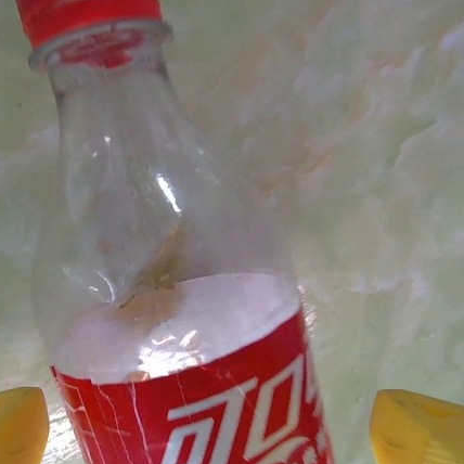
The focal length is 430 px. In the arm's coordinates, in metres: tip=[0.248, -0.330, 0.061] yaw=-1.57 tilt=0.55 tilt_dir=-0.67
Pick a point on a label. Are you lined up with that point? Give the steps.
Label: pixel (227, 434)
Going straight down, the gripper lands at: (208, 383)
Offset right in the image ≈ -0.002 m
Offset up in the image ≈ -0.004 m
Image right, in the arm's axes = (cos(yaw), sin(yaw)) = (cos(-1.57), sin(-1.57)) = (0.001, -1.000)
Image up, in the arm's axes = (-sin(yaw), cos(yaw)) = (1.000, 0.001)
Move = offset right × image right + offset up × image up = -0.002 × (0.001, -1.000) + (-0.004) × (1.000, 0.001) = (-0.004, 0.002) m
Goal = tip + move = (0.248, -0.330) + (-0.004, 0.002) = (0.244, -0.328) m
Distance to move = √((-0.004)² + 0.002²) = 0.004 m
Lined up (within 0.02 m)? 0.004 < 0.02, so yes
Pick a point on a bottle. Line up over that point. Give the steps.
Bottle: pixel (168, 310)
Going straight down, the gripper lands at: (208, 383)
Offset right in the image ≈ -0.012 m
Offset up in the image ≈ 0.019 m
Image right, in the arm's axes = (cos(yaw), sin(yaw)) = (cos(-1.57), sin(-1.57)) = (0.001, -1.000)
Image up, in the arm's axes = (-sin(yaw), cos(yaw)) = (1.000, 0.001)
Move = offset right × image right + offset up × image up = -0.012 × (0.001, -1.000) + 0.019 × (1.000, 0.001) = (0.019, 0.012) m
Goal = tip + move = (0.248, -0.330) + (0.019, 0.012) = (0.267, -0.318) m
Distance to move = √(0.019² + 0.012²) = 0.022 m
Lined up before the move (within 0.02 m)? 0.022 ≥ 0.02, so no
